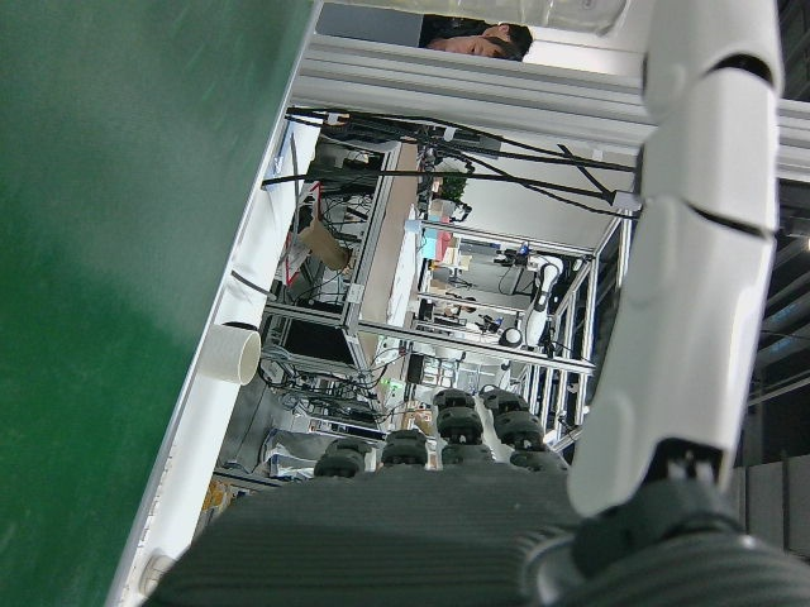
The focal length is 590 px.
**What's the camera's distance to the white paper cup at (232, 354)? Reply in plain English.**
About 85.8 centimetres.

